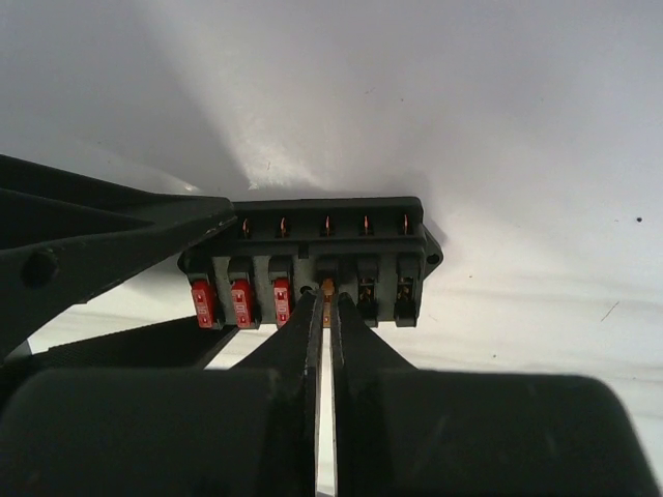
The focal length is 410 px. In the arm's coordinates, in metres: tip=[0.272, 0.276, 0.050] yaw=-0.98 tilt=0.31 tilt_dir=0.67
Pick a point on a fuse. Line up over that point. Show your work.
Fuse: at (242, 294)
Where the gripper would land: (320, 286)
Error right in the picture ~ -0.029 m
Error up in the picture ~ 0.000 m
Picture right, in the arm's axes = (cos(yaw), sin(yaw)) = (cos(-0.98), sin(-0.98)) = (0.557, -0.830)
Picture up, in the arm's axes = (-sin(yaw), cos(yaw)) = (0.830, 0.557)
Move = error right * picture right + error up * picture up = -0.029 * (0.557, -0.830) + 0.000 * (0.830, 0.557) = (-0.016, 0.024) m
Goal = tip + move = (0.272, 0.276) + (-0.016, 0.024) = (0.256, 0.300) m
Length of the move = sqrt((-0.016)**2 + 0.024**2) = 0.029 m
Lined up already (within 0.02 m)? 0.029 >= 0.02, so no
